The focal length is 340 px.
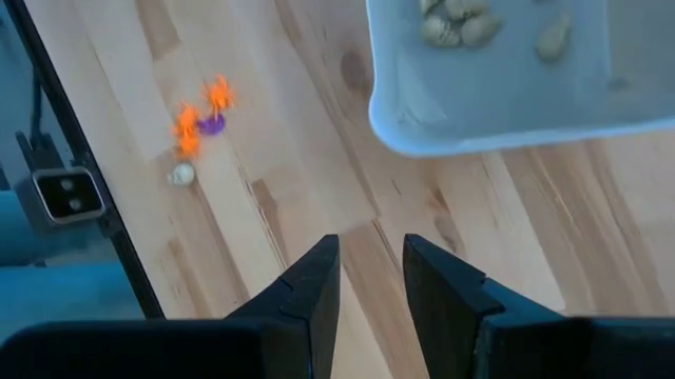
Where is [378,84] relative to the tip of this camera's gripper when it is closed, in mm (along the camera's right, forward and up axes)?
(7, 67, 73)

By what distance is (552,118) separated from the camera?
0.684ft

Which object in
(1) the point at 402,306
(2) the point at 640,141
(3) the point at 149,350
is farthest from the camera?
(1) the point at 402,306

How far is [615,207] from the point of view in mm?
208

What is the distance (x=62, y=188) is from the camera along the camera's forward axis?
0.279 m

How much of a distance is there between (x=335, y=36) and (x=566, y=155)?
0.558 feet

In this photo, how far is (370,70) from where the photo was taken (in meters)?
0.237

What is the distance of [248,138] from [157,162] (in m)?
0.092

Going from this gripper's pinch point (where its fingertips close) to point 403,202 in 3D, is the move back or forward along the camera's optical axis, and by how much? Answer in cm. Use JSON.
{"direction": "forward", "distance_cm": 13.3}

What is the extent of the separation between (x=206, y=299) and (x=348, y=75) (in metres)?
0.224

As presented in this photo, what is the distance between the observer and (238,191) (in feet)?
0.910

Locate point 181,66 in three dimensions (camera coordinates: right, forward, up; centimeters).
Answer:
(-13.2, 27.7, 10.0)

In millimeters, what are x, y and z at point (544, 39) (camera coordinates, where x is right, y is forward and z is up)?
(120, 204, 91)

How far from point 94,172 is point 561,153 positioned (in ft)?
1.237

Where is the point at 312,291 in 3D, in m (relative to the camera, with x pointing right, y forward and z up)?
(-0.006, 0.068, -0.020)

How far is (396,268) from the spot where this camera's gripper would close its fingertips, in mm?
149

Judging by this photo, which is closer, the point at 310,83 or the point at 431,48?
the point at 431,48

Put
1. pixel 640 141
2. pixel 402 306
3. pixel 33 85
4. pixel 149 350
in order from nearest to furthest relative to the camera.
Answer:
pixel 149 350
pixel 640 141
pixel 402 306
pixel 33 85

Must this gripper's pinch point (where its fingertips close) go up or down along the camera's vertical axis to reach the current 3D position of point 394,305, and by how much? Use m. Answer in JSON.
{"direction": "down", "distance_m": 0.067}

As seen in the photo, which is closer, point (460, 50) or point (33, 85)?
point (460, 50)

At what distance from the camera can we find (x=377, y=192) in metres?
0.247

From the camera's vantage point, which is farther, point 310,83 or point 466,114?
point 310,83

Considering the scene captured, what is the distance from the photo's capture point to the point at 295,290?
0.068 m

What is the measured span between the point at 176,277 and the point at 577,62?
343 mm

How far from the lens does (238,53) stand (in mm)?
262

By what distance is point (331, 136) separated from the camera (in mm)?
250
